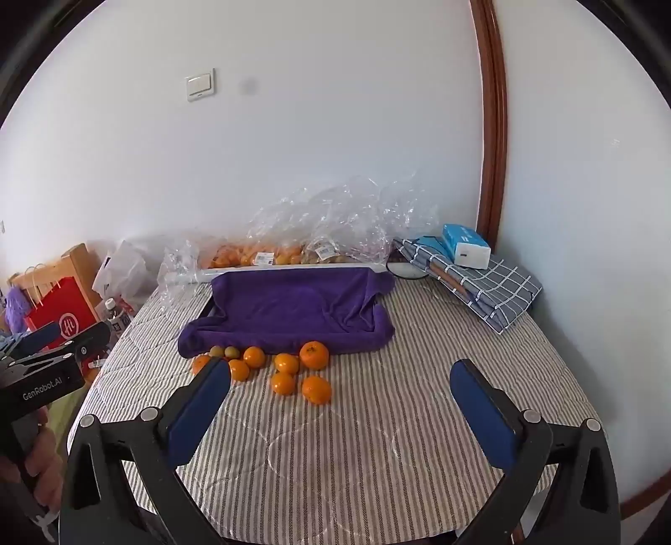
(1) Camera-to-folded checked cloth seen at column 482, row 285 range?
Options: 17.9 inches | 4.9 inches | 9.3 inches
Solution: 17.9 inches
(2) Depth to the purple towel seen at column 293, row 310, please.
Options: 19.1 inches | 35.2 inches
Solution: 19.1 inches
(3) Is the surface at column 418, row 350 nearer to the camera than the surface at column 323, row 306, or the other way round?
Options: the surface at column 323, row 306 | the surface at column 418, row 350
Solution: the surface at column 418, row 350
